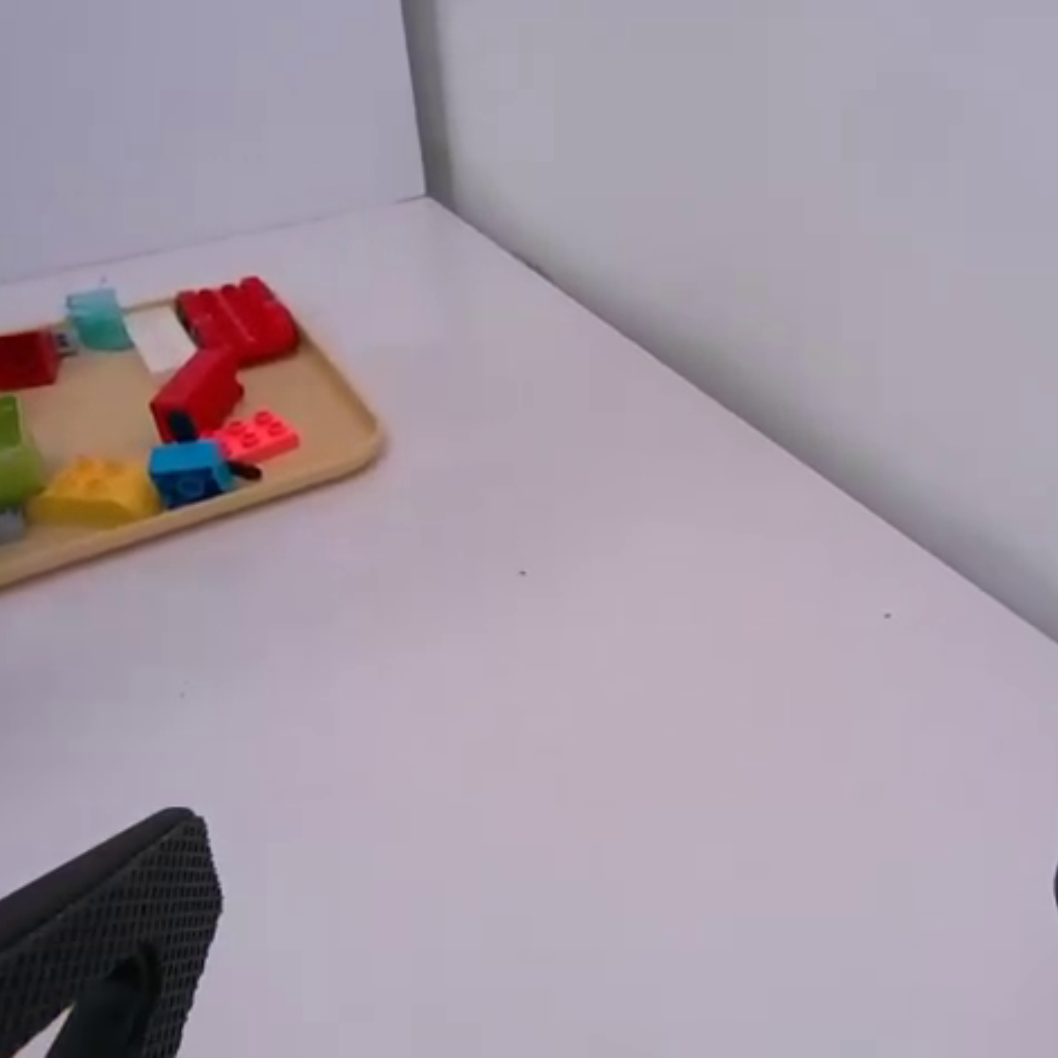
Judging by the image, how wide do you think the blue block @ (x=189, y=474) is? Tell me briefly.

36 millimeters, roughly.

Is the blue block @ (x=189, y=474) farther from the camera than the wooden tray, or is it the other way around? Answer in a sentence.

My answer is the wooden tray.

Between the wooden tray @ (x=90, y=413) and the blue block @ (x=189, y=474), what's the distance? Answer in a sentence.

My estimate is 144 millimeters.

